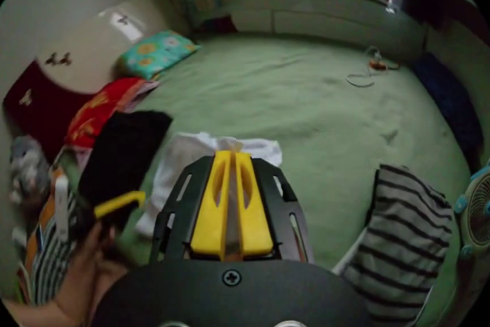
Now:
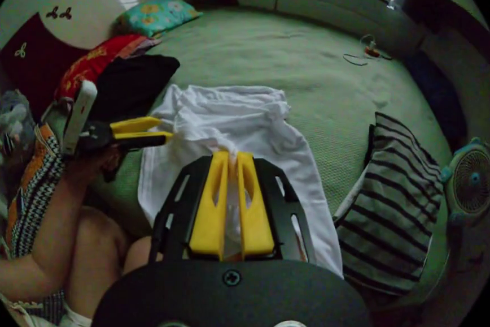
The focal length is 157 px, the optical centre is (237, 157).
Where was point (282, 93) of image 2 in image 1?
[277, 145]
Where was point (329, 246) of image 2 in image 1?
hidden
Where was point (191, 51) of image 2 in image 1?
[186, 97]
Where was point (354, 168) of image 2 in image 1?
[353, 230]
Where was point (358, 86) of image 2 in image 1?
[364, 118]
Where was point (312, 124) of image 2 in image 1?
[308, 181]
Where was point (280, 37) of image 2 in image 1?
[278, 66]
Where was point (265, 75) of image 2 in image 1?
[260, 123]
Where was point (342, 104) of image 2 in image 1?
[345, 148]
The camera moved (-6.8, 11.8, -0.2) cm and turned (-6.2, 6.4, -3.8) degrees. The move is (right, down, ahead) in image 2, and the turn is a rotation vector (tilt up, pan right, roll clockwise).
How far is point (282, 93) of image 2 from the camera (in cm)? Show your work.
Same point in image 1: (277, 145)
Lens distortion: too large to triangulate
Depth by eye ≈ 43.9 cm
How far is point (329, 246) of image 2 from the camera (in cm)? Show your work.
Same point in image 1: hidden, so can't triangulate
Depth by eye ≈ 22.5 cm
